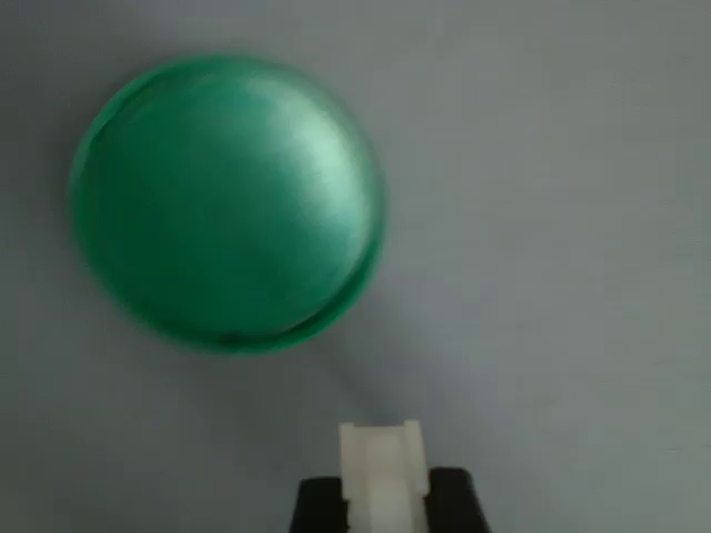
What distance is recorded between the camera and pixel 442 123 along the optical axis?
198 millimetres

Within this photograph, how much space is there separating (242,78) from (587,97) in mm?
100

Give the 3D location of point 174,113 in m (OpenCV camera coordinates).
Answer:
(-0.051, -0.043, 0.189)

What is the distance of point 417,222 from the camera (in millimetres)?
205

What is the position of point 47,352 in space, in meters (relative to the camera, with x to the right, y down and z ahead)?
(-0.095, 0.026, 0.209)

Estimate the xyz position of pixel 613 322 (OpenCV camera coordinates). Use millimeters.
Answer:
(82, 17, 217)

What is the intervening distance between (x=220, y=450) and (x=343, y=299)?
66 mm

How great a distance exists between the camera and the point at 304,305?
0.21m

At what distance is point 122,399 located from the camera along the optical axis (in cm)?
21.4

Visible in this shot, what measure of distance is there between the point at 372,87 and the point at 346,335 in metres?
0.08

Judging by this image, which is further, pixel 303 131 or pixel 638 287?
pixel 638 287

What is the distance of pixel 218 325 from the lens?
0.21m

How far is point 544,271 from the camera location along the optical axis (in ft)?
0.69

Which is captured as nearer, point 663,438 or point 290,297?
point 290,297

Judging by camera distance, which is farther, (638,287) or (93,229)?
(638,287)

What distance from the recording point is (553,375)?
0.723 ft

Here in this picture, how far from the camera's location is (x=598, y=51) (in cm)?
19.6

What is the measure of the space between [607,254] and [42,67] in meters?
0.17

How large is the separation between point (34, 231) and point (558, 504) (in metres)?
0.19

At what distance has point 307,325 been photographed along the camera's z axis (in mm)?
207
